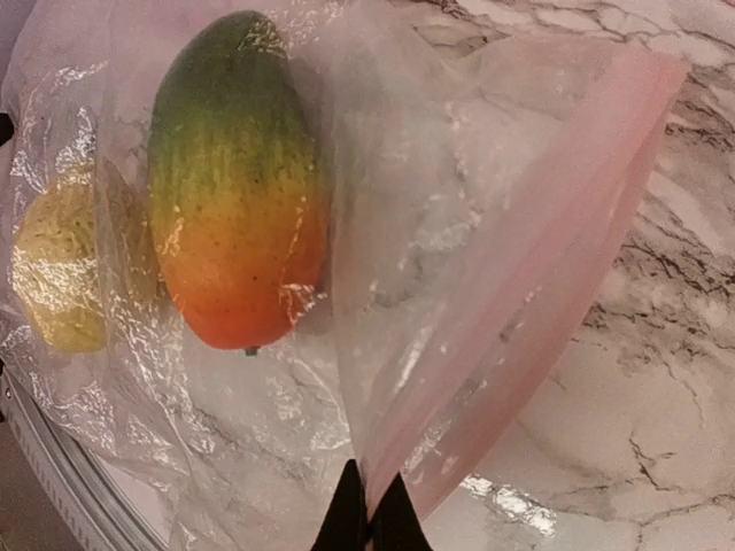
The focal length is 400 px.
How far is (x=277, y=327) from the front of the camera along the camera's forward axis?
116 mm

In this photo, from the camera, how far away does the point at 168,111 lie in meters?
0.11

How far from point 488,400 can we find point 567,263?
50 millimetres

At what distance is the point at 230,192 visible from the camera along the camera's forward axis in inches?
4.07

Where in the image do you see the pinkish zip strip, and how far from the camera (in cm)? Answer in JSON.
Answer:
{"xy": [540, 288], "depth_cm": 11.5}

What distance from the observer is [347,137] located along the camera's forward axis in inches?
5.59

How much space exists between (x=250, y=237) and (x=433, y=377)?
72mm

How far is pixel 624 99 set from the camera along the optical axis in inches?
4.11

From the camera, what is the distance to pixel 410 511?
6.7cm

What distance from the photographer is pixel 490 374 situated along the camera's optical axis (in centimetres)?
11.9

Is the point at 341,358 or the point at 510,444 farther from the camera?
the point at 341,358

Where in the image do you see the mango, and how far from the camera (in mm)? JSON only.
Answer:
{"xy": [236, 195], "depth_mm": 104}

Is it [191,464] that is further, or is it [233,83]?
[191,464]

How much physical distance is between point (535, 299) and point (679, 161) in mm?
70

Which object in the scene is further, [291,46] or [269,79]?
[291,46]

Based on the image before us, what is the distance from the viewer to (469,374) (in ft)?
0.40

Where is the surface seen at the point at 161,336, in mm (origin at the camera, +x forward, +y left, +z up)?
(167, 92, -30)

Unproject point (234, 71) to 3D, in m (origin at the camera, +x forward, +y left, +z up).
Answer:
(0.111, 0.040, 0.064)

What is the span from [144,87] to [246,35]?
12.5 cm
